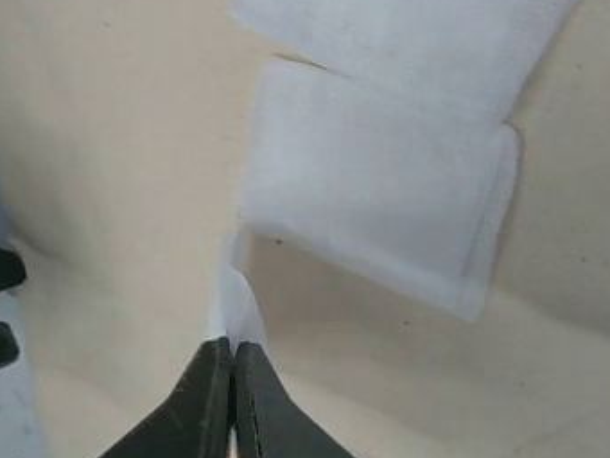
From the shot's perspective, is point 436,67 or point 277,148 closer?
point 436,67

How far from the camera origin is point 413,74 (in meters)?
0.161

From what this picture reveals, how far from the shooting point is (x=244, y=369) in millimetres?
122

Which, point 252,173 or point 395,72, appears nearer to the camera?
point 395,72

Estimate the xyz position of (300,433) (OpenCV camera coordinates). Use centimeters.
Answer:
(-0.1, 2.7, 9.2)

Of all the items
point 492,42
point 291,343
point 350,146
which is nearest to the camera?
point 492,42

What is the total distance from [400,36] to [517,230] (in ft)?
0.163

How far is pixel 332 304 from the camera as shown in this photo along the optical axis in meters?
0.194

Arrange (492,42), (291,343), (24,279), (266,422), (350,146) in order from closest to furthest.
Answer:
(266,422) → (492,42) → (350,146) → (291,343) → (24,279)

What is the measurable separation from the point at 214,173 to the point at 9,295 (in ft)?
0.434

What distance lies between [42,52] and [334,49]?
105 mm

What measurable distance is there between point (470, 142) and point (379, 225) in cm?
3.1

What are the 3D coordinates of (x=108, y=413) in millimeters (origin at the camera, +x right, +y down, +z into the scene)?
(-78, 73, 271)

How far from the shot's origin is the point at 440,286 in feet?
0.575

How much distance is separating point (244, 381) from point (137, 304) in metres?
0.131

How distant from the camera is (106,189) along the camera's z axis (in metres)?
0.226

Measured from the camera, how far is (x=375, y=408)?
0.199m

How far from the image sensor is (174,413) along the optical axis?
0.098 m

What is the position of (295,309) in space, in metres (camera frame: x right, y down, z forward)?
(-0.003, 0.023, 0.202)

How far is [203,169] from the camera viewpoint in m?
0.202

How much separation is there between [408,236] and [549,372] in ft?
0.150

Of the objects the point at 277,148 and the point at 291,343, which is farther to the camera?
the point at 291,343

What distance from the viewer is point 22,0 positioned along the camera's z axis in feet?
0.712
